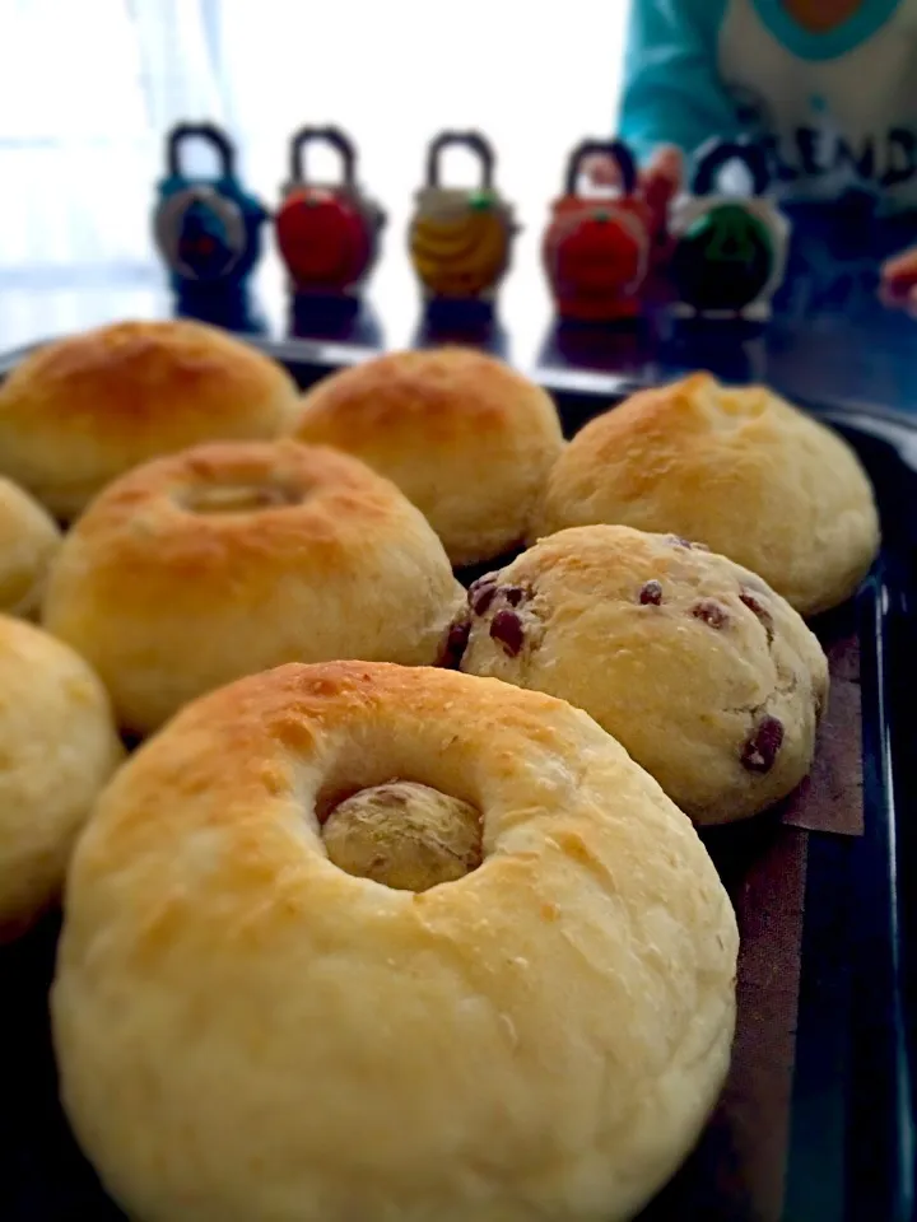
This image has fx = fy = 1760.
the toy figurine at (599,243) width (real) (cm): 4.2
width (the blue figurine at (206,223)) (cm): 4.6
depth order the bread roll with red bean at (660,660) vs the toy figurine at (599,243) - farther: toy figurine
longest extent of the toy figurine at (599,243) (cm): 6.9
the yellow figurine at (460,228) grasp width (cm): 4.2
larger item between the donut-shaped bread roll at (246,574) and the blue figurine at (206,223): donut-shaped bread roll
